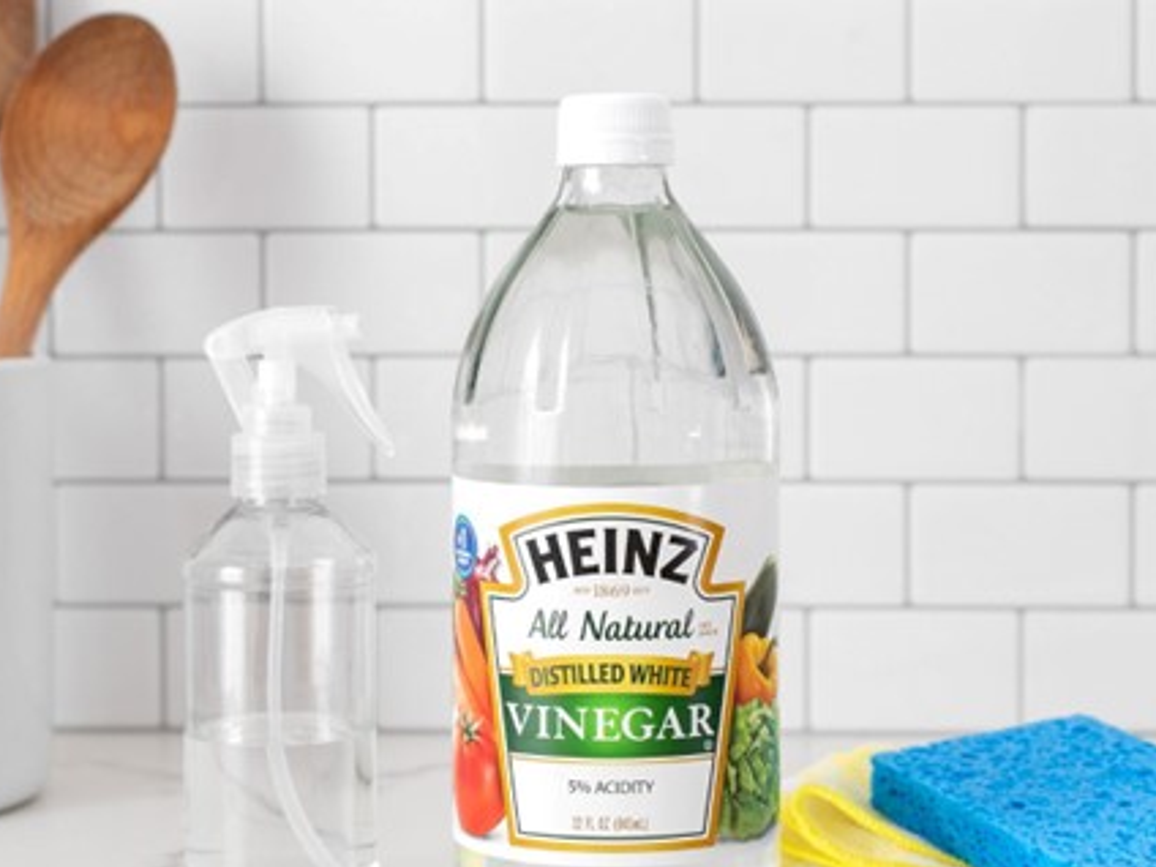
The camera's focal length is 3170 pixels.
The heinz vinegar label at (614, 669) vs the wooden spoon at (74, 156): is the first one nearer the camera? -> yes
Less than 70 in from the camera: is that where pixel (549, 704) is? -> yes
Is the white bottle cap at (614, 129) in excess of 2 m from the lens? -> no
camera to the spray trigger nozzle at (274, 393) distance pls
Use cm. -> 90.4 cm or so.
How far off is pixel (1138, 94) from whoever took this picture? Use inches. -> Close to 43.7 in.
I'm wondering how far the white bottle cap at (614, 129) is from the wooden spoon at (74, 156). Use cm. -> roughly 27.8 cm
